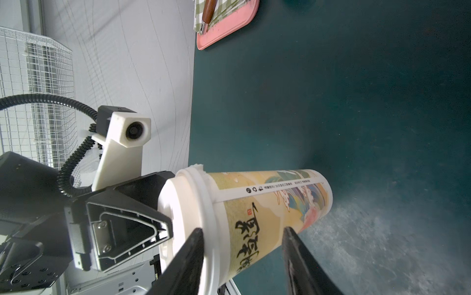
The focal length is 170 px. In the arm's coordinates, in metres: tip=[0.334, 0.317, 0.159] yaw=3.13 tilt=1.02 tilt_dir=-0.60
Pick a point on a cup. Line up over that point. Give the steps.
Cup: pixel (242, 207)
Spot straight below the gripper: (349, 197)
Error right in the picture: about -0.019 m
Error up in the picture: about 0.009 m (as if seen from straight overhead; perspective puts the point's pixel below the landing spot)
Picture right, in the arm's axes = (cos(yaw), sin(yaw)) = (cos(3.13), sin(3.13)) = (-1.000, 0.012)
Picture up, in the arm's axes = (-sin(yaw), cos(yaw)) = (-0.012, -1.000)
Move = error right * picture right + error up * picture up = -0.019 * (-1.000, 0.012) + 0.009 * (-0.012, -1.000) = (0.019, -0.009) m
New position = tip + move = (0.334, 0.317) + (0.019, -0.009) = (0.353, 0.308) m
Distance to move = sqrt(0.019^2 + (-0.009)^2) = 0.021 m
Lined up before the move (within 0.02 m)? 0.021 >= 0.02, so no
